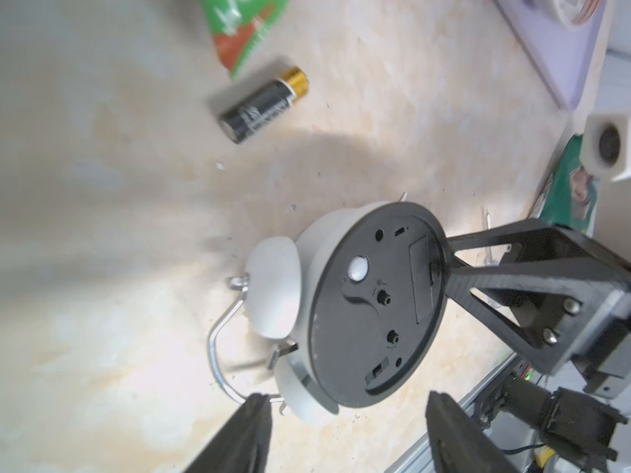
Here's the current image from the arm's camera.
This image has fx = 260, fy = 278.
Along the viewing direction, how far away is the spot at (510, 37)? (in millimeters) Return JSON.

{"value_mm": 255}

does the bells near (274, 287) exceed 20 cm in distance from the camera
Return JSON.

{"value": false}

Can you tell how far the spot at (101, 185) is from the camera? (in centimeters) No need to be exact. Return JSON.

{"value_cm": 12}

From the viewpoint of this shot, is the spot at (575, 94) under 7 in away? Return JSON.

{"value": false}

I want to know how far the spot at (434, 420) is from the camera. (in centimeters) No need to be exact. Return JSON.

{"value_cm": 8}

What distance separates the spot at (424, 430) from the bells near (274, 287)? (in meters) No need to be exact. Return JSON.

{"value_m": 0.31}

